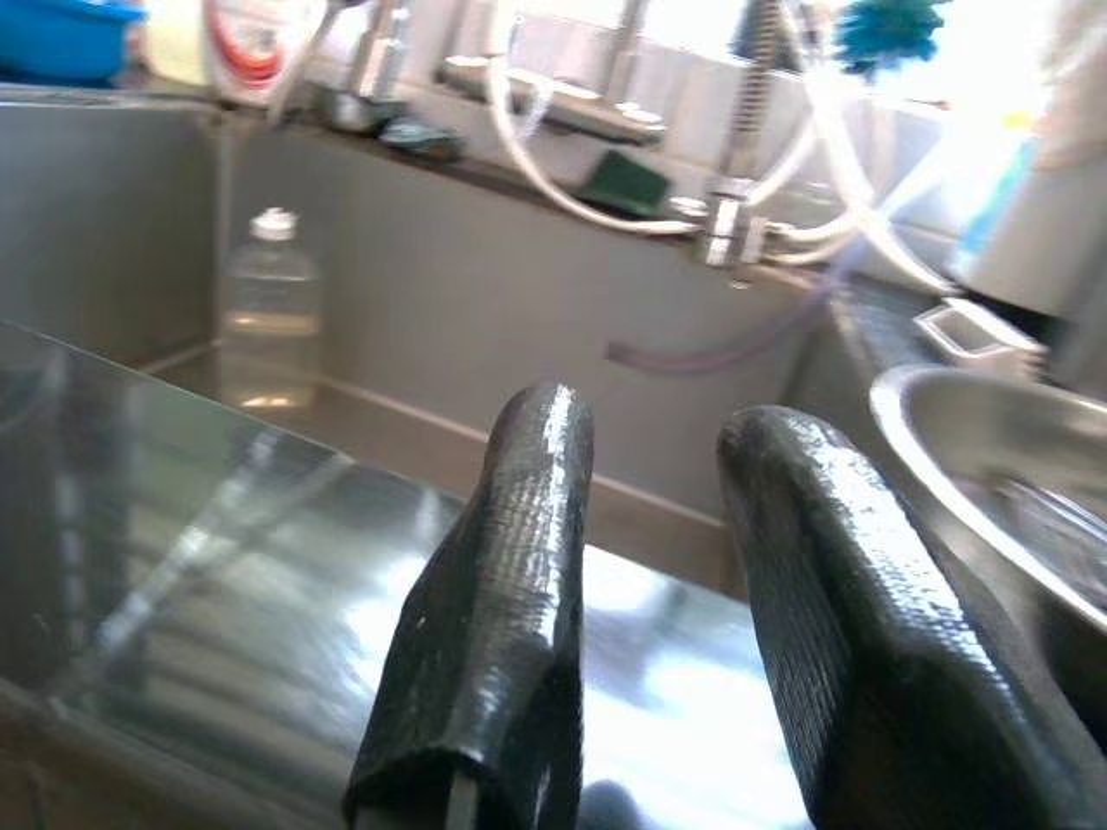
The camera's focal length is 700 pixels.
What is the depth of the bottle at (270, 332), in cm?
57.7
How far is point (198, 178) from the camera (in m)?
0.58
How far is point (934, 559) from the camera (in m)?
0.06
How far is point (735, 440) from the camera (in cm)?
9.2
